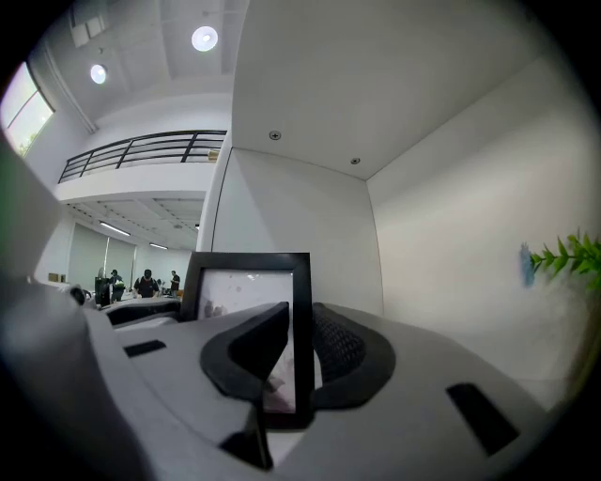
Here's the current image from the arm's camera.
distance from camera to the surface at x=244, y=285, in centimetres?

Roughly 11.4 cm.

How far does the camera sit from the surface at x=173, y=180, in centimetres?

Roughly 139.5 cm from the viewpoint.

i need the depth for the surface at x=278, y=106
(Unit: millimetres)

Maybe 119 mm.

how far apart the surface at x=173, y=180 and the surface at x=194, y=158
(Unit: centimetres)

Approximately 70.5 cm.

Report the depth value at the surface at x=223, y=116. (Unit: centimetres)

About 206.3 cm from the camera.

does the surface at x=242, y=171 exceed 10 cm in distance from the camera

yes

